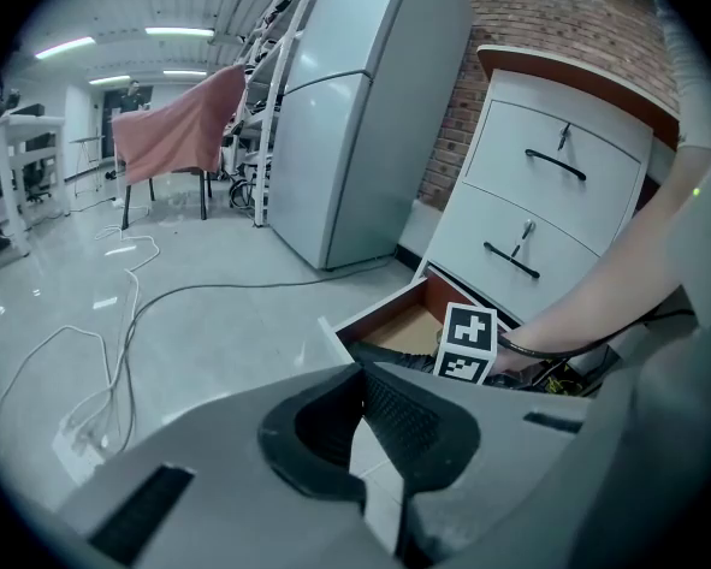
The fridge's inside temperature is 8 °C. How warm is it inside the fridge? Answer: 8 °C.
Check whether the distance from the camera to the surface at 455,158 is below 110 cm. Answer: yes
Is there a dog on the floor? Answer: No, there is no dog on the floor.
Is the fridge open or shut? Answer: The fridge is shut.
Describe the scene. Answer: A gripper points into a room with a shiny tiled floor, a grey fridge and a white cabinet beside a brick-patterned wall. Someone's arm reaches toward the cabinet's pulled-out bottom drawer, near a cube with black-and-white markers. Cables run across the floor, and a chair draped in pink cloth stands further back.
